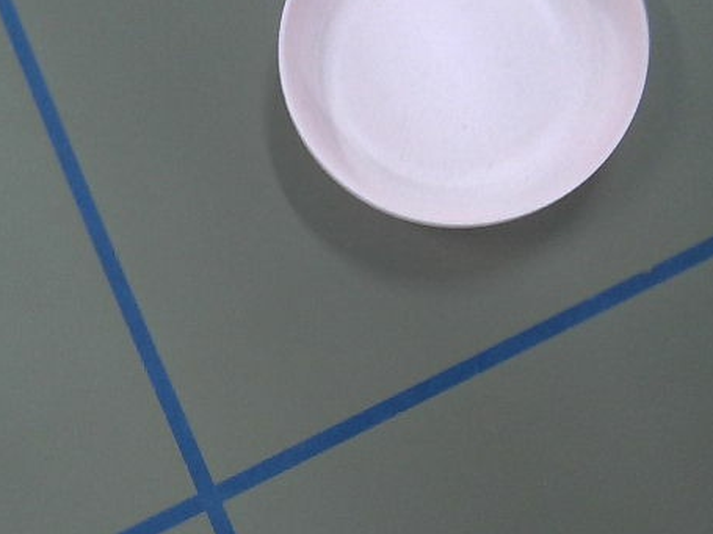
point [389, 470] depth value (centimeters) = 39.4
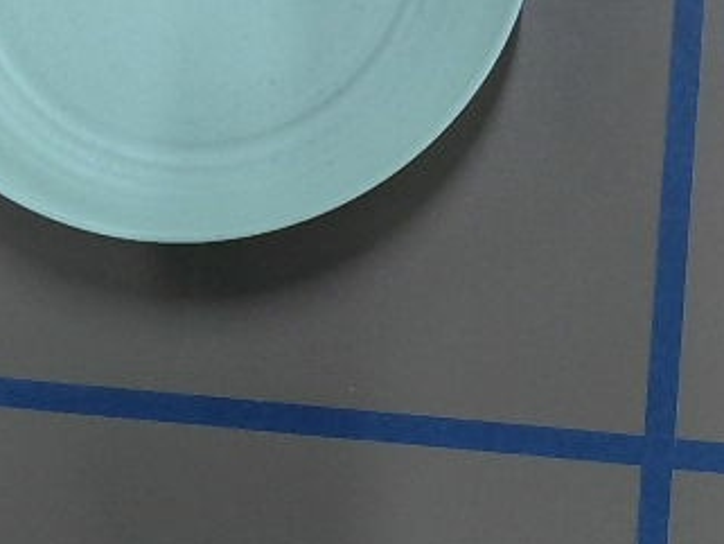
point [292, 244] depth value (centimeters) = 35.2
